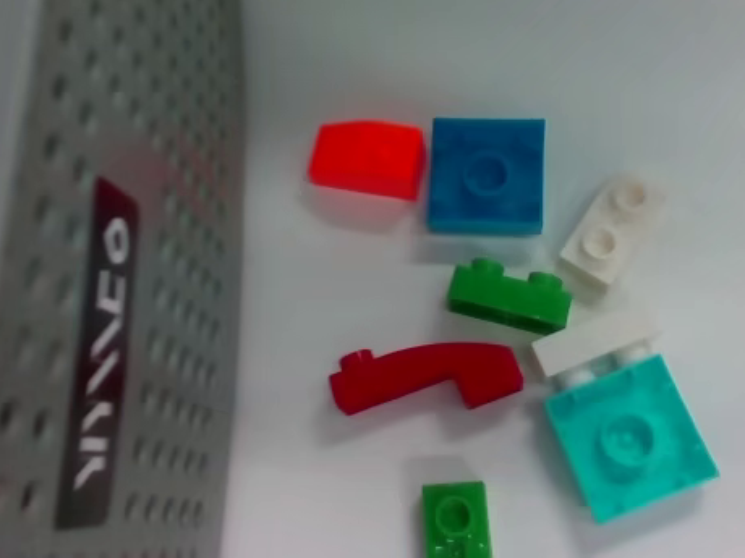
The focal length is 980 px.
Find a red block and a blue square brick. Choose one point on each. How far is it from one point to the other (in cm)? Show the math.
Red block: pixel (371, 157), depth ≈ 27.5 cm
Blue square brick: pixel (486, 160), depth ≈ 27.7 cm
Difference across the image ≈ 3.2 cm
Depth difference = 27.7 - 27.5 = 0.2 cm
Straight-line distance = sqrt(difference across the image^2 + depth difference^2) = sqrt(3.2^2 + 0.2^2) = 3.2 cm
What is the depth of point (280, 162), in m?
0.295
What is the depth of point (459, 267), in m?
0.262
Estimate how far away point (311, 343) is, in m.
0.274
